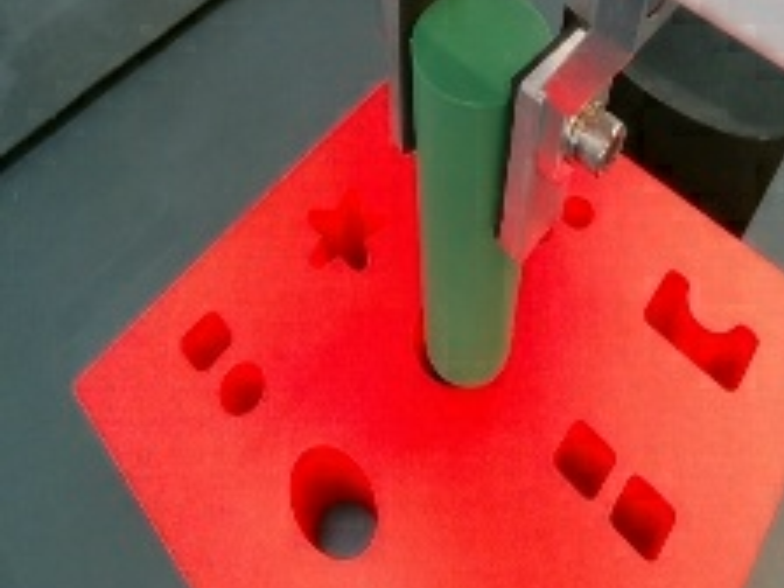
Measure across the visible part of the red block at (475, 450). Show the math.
Physical size ≈ 24.4 cm
Opposite edges: (148, 315), (749, 564)
Size in the image = sqrt((749 - 148)^2 + (564 - 315)^2) = 651 px
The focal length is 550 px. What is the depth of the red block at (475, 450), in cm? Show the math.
Distance from the camera = focal length * physical size / size in the image = 550 * 24.4 / 651 = 20.6 cm
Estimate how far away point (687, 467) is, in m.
0.200
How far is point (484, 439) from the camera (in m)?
0.207
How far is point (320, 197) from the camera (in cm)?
26.1
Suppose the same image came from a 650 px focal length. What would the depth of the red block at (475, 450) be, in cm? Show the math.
Distance from the camera = focal length * physical size / size in the image = 650 * 24.4 / 651 = 24.4 cm
